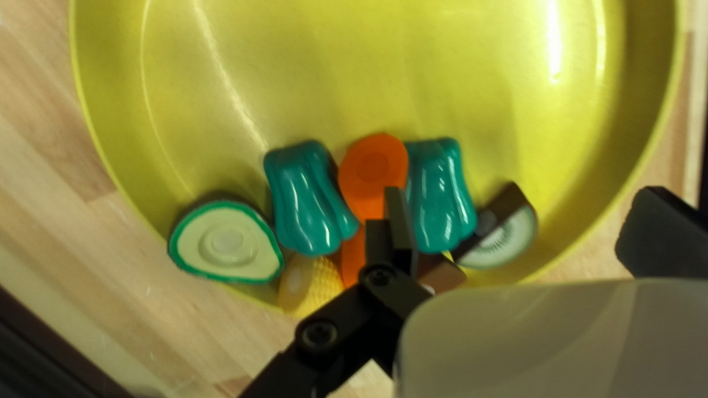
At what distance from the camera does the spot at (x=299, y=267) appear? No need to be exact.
22 cm.
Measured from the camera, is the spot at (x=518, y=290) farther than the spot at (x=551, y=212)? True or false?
False.
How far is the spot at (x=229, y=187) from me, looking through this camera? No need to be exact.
21 cm.
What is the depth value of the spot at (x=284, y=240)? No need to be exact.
21 cm.
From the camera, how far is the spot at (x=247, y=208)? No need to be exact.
20 cm.
